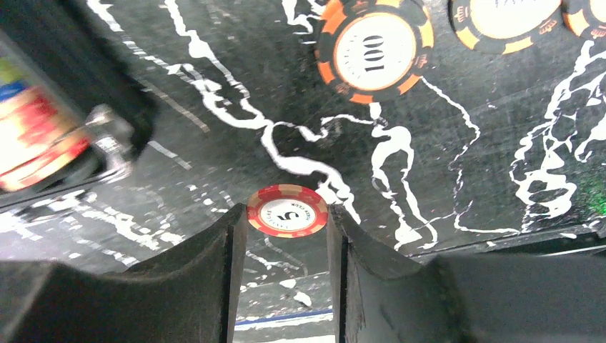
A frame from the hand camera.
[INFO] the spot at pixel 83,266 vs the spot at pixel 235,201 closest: The spot at pixel 235,201
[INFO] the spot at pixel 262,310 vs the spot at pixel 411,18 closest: The spot at pixel 411,18
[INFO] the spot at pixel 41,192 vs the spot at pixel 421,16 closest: The spot at pixel 421,16
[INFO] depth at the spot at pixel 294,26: 11.0 cm
